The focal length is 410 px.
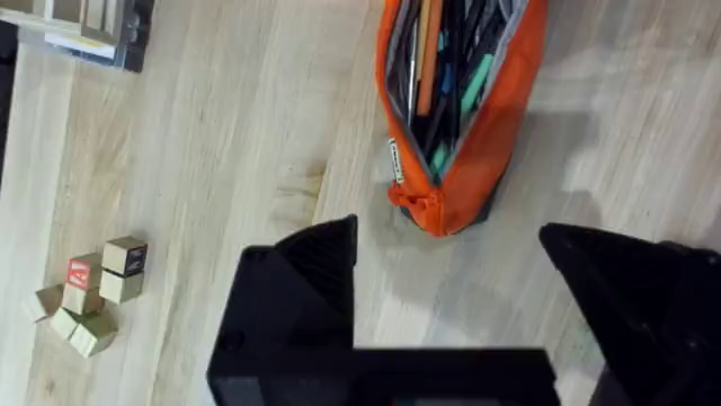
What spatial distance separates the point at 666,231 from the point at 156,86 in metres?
0.500

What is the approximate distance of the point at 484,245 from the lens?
1.207 ft

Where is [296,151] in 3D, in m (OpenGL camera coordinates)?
(-0.059, 0.055, -0.406)

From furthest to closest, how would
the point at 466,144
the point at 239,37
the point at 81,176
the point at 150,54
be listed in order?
the point at 81,176, the point at 150,54, the point at 239,37, the point at 466,144

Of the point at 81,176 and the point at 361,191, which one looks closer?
the point at 361,191

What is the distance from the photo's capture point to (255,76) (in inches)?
16.13

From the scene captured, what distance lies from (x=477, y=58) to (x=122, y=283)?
41.8 centimetres

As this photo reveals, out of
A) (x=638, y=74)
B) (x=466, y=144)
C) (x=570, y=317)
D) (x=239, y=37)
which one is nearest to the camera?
(x=466, y=144)

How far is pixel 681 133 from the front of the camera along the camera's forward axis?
32.2 centimetres

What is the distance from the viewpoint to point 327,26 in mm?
386

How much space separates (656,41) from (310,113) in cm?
29.2

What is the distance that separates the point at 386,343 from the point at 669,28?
0.353 m

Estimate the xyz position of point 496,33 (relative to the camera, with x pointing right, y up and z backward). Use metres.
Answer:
(0.110, 0.137, -0.324)

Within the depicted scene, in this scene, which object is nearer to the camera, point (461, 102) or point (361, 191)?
point (461, 102)

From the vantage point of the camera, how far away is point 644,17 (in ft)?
1.052

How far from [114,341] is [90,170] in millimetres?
203

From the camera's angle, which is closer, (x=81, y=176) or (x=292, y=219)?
(x=292, y=219)

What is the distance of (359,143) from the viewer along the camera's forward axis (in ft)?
1.274

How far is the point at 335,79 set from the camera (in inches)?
15.30

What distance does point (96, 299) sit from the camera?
475mm

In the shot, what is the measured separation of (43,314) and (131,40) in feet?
1.076

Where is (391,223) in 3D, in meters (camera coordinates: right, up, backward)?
(0.033, -0.015, -0.388)

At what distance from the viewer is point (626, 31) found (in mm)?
325
